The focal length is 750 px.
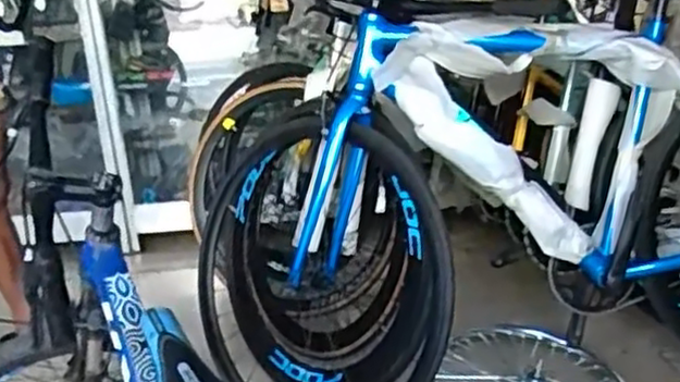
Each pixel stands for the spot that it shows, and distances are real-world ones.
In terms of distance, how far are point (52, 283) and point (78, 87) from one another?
6.086 feet

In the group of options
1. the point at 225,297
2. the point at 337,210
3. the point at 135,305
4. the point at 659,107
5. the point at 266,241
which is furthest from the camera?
the point at 266,241

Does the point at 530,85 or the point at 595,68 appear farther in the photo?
the point at 530,85

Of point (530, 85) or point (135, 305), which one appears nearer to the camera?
point (135, 305)

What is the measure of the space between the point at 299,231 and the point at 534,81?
2.777 ft

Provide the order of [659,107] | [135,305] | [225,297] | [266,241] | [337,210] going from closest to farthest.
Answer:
[135,305]
[659,107]
[337,210]
[225,297]
[266,241]

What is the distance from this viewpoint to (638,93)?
140.7 cm

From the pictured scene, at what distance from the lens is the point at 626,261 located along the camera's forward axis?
140.7cm

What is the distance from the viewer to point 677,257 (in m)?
1.41

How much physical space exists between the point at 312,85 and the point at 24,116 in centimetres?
94.5

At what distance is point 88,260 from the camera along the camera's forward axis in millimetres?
1183

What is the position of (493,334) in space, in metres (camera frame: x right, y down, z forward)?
(0.337, 0.316, 1.606)

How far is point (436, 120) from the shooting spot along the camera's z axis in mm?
1392

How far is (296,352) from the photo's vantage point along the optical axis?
173.9 cm

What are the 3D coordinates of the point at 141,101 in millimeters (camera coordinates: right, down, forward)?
(-716, -323, 2827)

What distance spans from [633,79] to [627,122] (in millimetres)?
85

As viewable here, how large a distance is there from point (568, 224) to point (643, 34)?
38.6 centimetres

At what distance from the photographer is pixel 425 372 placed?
1370 mm

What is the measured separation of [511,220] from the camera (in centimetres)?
196.9

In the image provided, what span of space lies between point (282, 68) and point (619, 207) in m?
1.23

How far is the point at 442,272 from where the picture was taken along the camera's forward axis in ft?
4.41

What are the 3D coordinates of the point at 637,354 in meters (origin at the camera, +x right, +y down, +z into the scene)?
(0.713, 0.392, 1.721)

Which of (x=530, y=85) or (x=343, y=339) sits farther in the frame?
(x=530, y=85)
